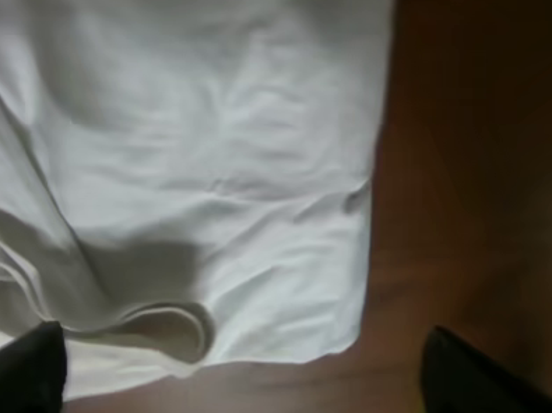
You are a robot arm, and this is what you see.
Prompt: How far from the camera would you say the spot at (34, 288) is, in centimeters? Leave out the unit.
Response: 16.1

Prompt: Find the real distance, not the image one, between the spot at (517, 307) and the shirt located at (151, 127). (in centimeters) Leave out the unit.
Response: 24.6

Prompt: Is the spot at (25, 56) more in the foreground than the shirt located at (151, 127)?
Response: yes

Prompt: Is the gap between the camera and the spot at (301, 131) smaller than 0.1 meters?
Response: no

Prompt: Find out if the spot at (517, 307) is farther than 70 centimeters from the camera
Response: no

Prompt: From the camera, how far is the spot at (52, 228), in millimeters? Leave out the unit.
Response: 155

